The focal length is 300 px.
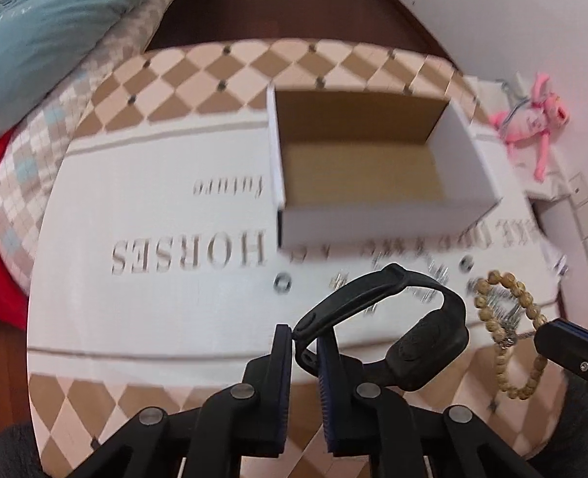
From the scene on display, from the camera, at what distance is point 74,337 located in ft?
0.674

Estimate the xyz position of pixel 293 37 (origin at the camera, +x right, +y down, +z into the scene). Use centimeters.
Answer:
(-0.8, -90.9, 112.3)

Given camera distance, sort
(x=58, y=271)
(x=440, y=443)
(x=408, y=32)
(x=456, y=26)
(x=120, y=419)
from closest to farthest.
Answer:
(x=440, y=443) < (x=120, y=419) < (x=58, y=271) < (x=456, y=26) < (x=408, y=32)

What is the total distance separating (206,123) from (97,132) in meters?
0.147

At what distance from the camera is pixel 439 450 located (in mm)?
53

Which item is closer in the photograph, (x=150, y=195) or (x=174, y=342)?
(x=174, y=342)

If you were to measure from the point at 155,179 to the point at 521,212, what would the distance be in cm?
41.1

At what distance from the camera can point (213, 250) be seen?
245mm

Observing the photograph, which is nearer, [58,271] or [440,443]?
[440,443]

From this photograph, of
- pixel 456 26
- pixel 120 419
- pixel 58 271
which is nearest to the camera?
pixel 120 419

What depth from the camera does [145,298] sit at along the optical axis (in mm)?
225

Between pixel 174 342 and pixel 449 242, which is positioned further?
pixel 449 242

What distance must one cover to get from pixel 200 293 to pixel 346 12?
1.698 metres

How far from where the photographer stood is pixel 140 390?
195mm

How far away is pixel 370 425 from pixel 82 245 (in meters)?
0.290

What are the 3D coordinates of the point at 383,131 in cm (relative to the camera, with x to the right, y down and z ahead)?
(9.2, -11.3, 28.8)

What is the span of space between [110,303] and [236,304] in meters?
0.116

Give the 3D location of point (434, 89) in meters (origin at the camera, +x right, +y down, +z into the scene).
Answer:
(0.196, -0.215, 0.353)

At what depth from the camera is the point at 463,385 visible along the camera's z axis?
20.9 centimetres

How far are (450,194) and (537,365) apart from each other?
0.190 meters

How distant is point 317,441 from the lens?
19.0cm

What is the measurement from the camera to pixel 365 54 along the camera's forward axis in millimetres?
371

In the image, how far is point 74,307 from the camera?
21.6 cm
